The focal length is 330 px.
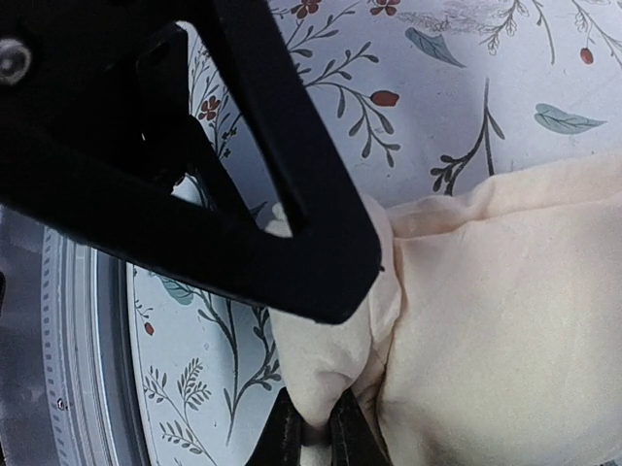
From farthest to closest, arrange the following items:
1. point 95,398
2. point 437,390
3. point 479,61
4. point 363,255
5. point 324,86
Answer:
point 95,398 → point 324,86 → point 479,61 → point 437,390 → point 363,255

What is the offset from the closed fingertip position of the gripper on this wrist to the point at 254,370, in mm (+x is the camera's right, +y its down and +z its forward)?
(-24, 2, 27)

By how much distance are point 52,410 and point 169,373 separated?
0.638ft

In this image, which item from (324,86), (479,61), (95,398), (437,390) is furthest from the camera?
(95,398)

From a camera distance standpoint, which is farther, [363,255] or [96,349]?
[96,349]

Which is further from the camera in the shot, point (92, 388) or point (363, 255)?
point (92, 388)

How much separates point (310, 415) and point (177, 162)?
98mm

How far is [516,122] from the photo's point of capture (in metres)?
0.093

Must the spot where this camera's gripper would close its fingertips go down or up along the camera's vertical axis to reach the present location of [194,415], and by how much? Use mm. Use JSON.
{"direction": "down", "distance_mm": 33}

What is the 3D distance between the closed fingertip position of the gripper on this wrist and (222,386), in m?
0.053

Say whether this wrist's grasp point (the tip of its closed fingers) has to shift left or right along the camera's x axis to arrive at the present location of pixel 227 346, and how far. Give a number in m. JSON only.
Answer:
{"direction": "left", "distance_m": 0.036}

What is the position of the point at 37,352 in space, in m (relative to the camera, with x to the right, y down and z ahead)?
(-0.265, 0.118, 0.227)

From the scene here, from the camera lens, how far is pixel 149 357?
0.150 meters

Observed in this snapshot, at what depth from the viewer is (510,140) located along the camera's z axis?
93mm

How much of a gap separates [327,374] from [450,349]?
0.109ft

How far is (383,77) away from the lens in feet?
0.392

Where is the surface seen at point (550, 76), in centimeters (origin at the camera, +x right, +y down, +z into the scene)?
(8.6, -5.6, 8.9)

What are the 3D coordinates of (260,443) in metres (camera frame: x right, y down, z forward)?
(-0.012, 0.048, 0.063)

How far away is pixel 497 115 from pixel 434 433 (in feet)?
0.337

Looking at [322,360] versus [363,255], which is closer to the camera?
[363,255]

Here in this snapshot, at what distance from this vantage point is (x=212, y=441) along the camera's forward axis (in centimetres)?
12.3

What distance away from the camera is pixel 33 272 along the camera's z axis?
255 millimetres

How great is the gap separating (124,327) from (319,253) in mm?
201

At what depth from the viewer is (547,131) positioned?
88 mm

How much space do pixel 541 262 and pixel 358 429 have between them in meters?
0.063

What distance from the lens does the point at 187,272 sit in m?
0.041

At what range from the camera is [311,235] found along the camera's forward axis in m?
0.050
